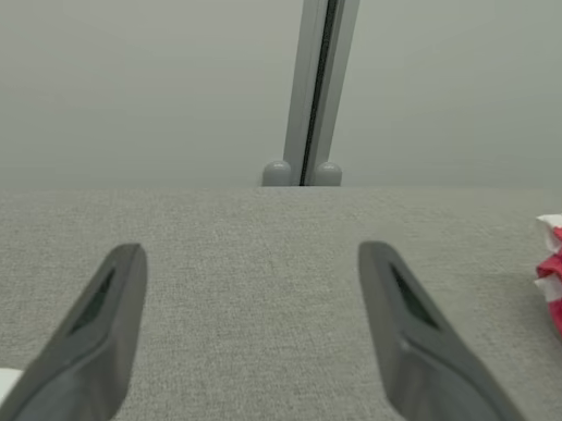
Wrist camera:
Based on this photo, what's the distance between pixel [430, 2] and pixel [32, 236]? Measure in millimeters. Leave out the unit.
550

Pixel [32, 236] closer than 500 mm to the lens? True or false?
True

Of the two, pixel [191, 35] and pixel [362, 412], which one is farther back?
pixel [191, 35]

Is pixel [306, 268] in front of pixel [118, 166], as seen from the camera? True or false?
True

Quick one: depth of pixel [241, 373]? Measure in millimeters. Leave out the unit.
222

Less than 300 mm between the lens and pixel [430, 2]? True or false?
False

